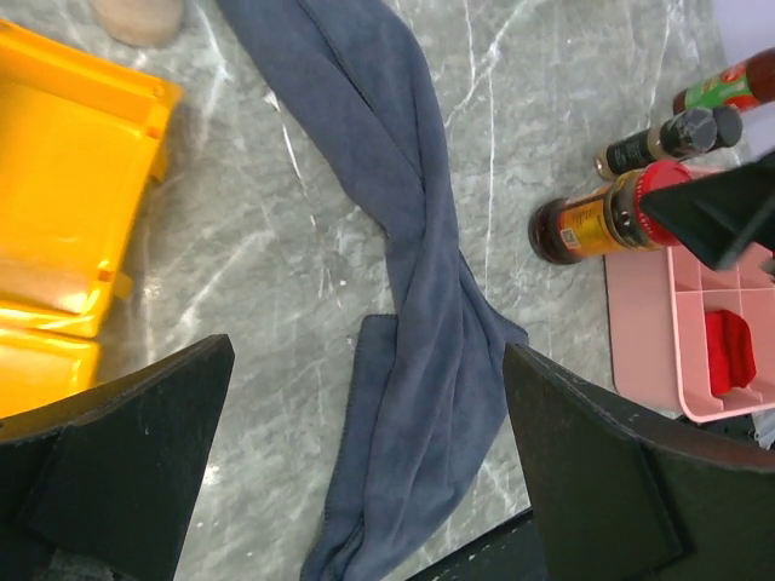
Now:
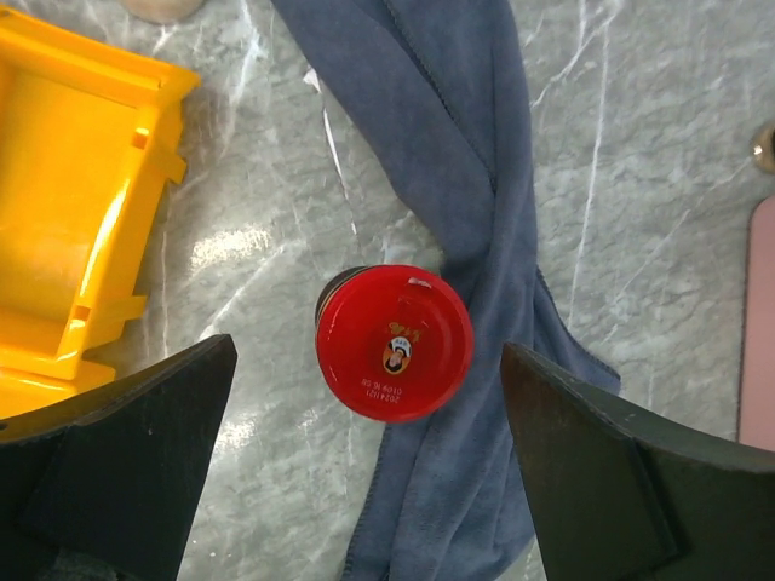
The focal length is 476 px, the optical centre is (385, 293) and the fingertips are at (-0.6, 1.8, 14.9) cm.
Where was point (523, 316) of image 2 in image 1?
[453, 287]
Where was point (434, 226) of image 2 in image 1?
[379, 217]
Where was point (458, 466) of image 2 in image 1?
[414, 414]
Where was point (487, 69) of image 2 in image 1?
[409, 98]
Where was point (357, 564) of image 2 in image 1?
[334, 515]
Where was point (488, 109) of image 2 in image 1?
[413, 127]
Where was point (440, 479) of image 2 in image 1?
[400, 427]
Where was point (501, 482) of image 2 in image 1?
[448, 426]
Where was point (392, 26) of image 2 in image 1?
[336, 61]
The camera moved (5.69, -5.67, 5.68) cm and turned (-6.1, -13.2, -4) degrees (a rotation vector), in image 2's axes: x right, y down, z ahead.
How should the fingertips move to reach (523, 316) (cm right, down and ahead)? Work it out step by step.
In image 1: (453, 287)
Lens distortion: small
With the camera's turn undone = (453, 287) rotated by (6.1, 13.2, 4) degrees = (574, 243)
Disparity in y = 243 − 316 = -73 px
Pixels from centre = 243 − 293 = -50 px
Depth = (focal length × move down − pixels from centre × move ahead) / disparity = (476 × (-5.67) − (-50) × 5.68) / (-73) = (-2698.92 − (-284)) / (-73) = -2414.92 / (-73) = 33.1 cm
Right of the camera = (x − centre x) × depth / focal length = (523 − 385) × 33.1 / 476 = 9.6 cm
Down from the camera = (y − centre y) × depth / focal length = (316 − 293) × 33.1 / 476 = 1.6 cm
From the fingertips = (right, down, depth) − fingertips = (9.6, 1.6, 33.1) − (-0.6, 1.8, 14.9) = (10.2, -0.2, 18.2) cm
Would closing now pinch that exact spot? no
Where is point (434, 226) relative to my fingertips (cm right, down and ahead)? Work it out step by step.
In image 1: (379, 217)
Lens distortion: small
With the camera's turn undone = (379, 217) rotated by (6.1, 13.2, 4) degrees = (499, 165)
Disparity in x = 499 − 434 = 65 px
Pixels from centre = 499 − 385 = 114 px
Depth = (focal length × move right − pixels from centre × move ahead) / disparity = (476 × 5.69 − 114 × 5.68) / 65 = (2708.44 − 647.52) / 65 = 2060.92 / 65 = 31.7 cm
Right of the camera = (x − centre x) × depth / focal length = (434 − 385) × 31.7 / 476 = 3.3 cm
Down from the camera = (y − centre y) × depth / focal length = (226 − 293) × 31.7 / 476 = -4.5 cm
From the fingertips = (right, down, depth) − fingertips = (3.3, -4.5, 31.7) − (-0.6, 1.8, 14.9) = (3.9, -6.3, 16.8) cm
Would closing now pinch that exact spot? no
